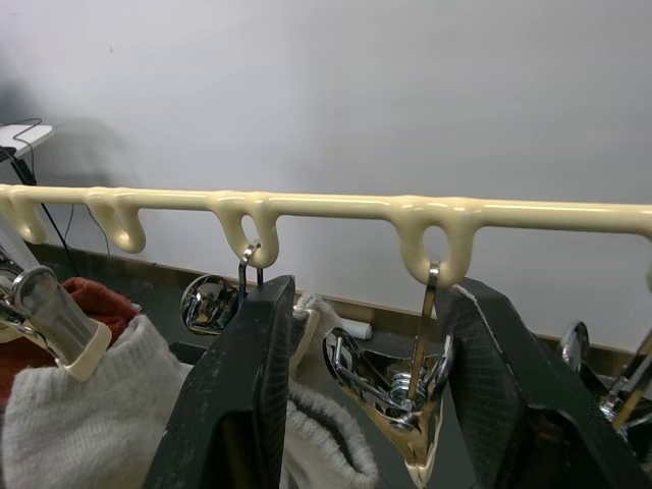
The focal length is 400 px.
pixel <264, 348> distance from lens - 69 millimeters.
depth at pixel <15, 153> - 834 millimeters.
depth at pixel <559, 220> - 77 millimeters.
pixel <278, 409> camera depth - 74 millimeters.
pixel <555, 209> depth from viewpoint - 77 millimeters.
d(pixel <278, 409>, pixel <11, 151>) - 1027 millimeters.
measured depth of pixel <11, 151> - 832 millimeters.
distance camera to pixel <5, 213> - 126 millimeters.
